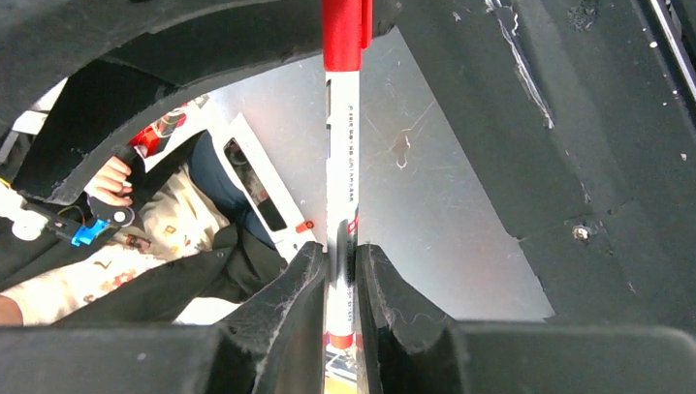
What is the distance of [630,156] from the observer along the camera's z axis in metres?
0.223

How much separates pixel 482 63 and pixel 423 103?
0.197ft

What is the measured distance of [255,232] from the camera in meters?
0.832

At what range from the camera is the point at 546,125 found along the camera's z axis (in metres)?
0.247

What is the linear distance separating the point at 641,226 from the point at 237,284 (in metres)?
0.765

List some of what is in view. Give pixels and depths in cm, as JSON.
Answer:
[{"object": "marker", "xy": [342, 137], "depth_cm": 12.5}]

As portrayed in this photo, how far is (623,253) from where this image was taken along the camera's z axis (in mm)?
253

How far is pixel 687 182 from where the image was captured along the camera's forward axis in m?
0.209

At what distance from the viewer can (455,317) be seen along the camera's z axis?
416 mm

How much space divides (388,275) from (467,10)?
0.204 metres

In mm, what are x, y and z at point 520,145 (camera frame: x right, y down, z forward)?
(110, -33, 268)

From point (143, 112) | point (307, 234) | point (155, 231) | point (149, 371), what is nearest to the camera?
point (149, 371)

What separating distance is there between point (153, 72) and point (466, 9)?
7.99 inches

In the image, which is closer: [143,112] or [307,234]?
[143,112]

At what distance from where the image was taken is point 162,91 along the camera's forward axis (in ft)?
0.359

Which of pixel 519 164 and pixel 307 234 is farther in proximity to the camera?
pixel 307 234

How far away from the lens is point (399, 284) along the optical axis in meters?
0.098

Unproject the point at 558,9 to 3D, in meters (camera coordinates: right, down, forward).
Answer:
(0.108, -0.097, 0.213)
